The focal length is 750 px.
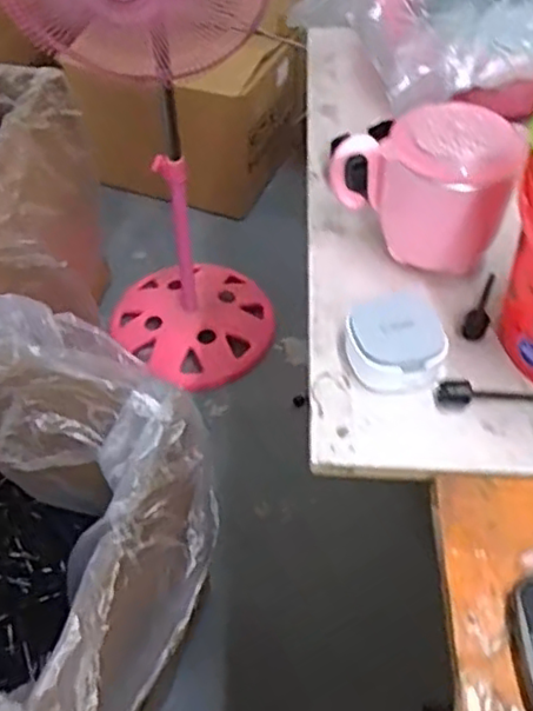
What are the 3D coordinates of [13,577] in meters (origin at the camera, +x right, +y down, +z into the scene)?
(-0.311, 0.270, 0.937)

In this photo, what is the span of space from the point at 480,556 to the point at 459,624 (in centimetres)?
3.4

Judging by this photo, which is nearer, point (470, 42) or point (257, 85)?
point (470, 42)

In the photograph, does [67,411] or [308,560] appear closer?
[67,411]

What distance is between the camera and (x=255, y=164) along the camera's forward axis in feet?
4.988

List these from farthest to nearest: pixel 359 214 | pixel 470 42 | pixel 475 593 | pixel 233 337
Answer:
1. pixel 233 337
2. pixel 359 214
3. pixel 470 42
4. pixel 475 593

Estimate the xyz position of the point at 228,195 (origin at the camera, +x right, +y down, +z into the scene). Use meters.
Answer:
(-0.080, -0.337, 1.559)

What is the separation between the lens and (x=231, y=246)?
5.226ft

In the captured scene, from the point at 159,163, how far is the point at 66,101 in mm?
196

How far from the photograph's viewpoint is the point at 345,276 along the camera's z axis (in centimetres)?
49.7

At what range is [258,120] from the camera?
1.481 meters

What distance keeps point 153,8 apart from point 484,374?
63.0 cm

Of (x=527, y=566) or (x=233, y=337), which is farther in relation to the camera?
(x=233, y=337)

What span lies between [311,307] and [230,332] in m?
0.888

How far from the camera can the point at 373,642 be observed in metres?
1.180

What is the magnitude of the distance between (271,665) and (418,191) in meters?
0.912

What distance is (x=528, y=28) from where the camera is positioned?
0.485 metres

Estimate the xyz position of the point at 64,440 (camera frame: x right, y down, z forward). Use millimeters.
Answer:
(-210, 87, 779)

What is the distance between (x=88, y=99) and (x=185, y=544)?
29.33 inches

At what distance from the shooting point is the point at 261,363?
132.9 centimetres

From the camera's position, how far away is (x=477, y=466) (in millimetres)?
409

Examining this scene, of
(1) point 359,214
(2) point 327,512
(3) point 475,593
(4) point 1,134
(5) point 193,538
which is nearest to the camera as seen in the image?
(3) point 475,593

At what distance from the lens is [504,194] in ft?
1.424
